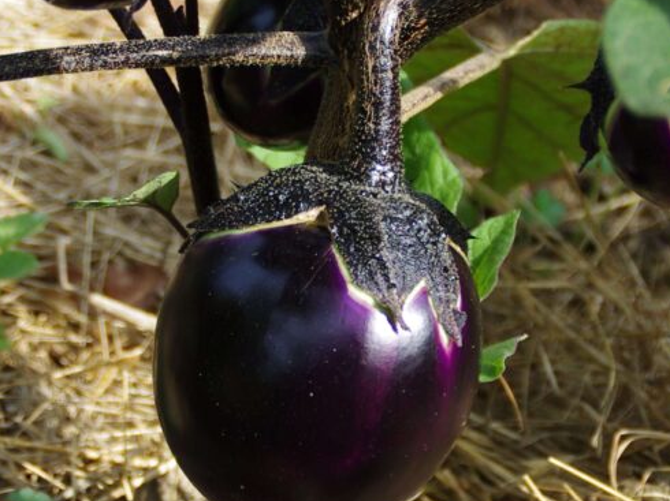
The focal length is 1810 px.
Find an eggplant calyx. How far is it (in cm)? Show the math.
Location: (356, 232)
Edges: (244, 189), (457, 276)
Size in pixels = sqrt((457 - 244)^2 + (276 - 189)^2) = 230 px
Physical size: about 7.4 cm
Depth = focal length * physical size / size in pixels = 1810 * 7.4 / 230 = 58.2 cm
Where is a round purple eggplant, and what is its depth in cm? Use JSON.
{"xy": [316, 354], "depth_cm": 56.7}
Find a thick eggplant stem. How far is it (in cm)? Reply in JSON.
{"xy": [380, 85], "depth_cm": 59.7}
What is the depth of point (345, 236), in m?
0.572
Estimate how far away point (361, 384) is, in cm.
56.8
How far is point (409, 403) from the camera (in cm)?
57.2
